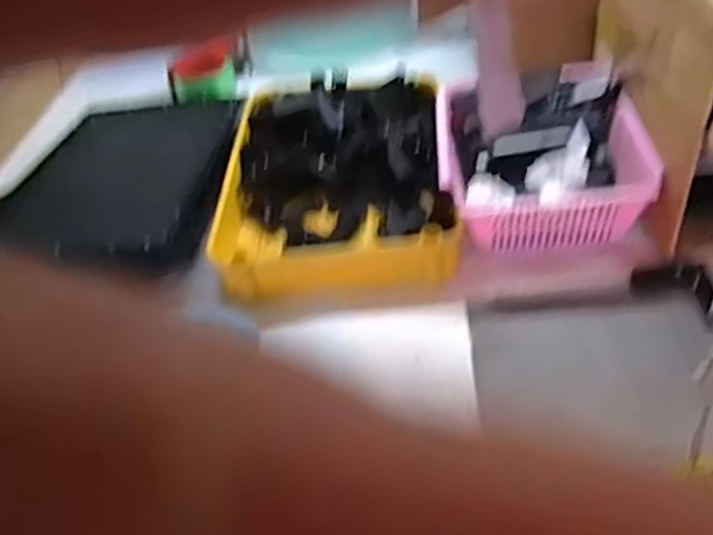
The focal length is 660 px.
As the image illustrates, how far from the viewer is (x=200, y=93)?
42.23 inches

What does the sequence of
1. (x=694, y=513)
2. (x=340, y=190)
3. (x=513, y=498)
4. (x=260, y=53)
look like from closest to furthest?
(x=694, y=513) → (x=513, y=498) → (x=340, y=190) → (x=260, y=53)

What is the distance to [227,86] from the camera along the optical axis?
3.555 feet

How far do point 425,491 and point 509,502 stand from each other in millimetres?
72

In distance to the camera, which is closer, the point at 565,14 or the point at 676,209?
the point at 676,209

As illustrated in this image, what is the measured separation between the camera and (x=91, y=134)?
0.987 meters

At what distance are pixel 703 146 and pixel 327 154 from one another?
431mm

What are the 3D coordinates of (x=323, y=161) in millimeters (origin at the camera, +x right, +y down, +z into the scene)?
(-40, -130, 812)

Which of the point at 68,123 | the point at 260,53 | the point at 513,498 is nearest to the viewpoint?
the point at 513,498

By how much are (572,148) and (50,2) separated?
945mm

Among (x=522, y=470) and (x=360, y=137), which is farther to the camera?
(x=360, y=137)

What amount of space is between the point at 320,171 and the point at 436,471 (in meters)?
0.396

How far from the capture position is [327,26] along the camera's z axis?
1282 mm

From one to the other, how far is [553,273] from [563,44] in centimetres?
39.2

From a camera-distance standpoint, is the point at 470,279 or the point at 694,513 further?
the point at 470,279

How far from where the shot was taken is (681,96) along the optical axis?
0.591 m

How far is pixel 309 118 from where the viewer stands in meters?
0.860

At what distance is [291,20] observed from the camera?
1.281m

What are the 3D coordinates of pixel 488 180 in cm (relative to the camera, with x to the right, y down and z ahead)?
(14.6, -9.6, 71.9)

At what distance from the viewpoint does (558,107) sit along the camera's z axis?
0.793 meters

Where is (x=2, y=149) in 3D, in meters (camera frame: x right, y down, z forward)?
(-0.547, -0.184, 1.052)

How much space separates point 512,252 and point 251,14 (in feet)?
2.774

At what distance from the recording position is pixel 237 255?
701 mm
